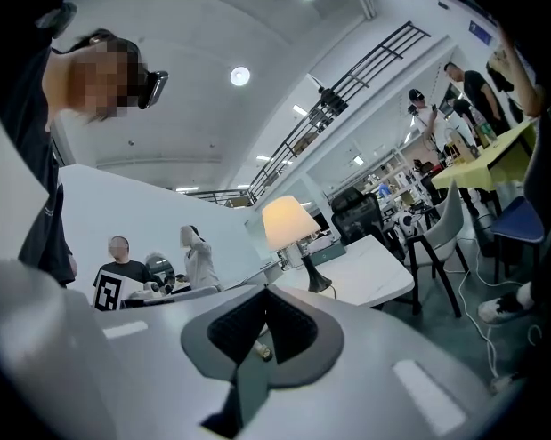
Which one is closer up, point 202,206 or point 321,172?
point 202,206
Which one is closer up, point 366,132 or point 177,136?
point 366,132
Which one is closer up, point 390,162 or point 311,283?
point 311,283
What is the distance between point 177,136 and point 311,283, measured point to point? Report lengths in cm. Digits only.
571
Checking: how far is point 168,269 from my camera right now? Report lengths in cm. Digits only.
152
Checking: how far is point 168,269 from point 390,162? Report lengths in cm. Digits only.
446
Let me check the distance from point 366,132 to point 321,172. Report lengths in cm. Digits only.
166
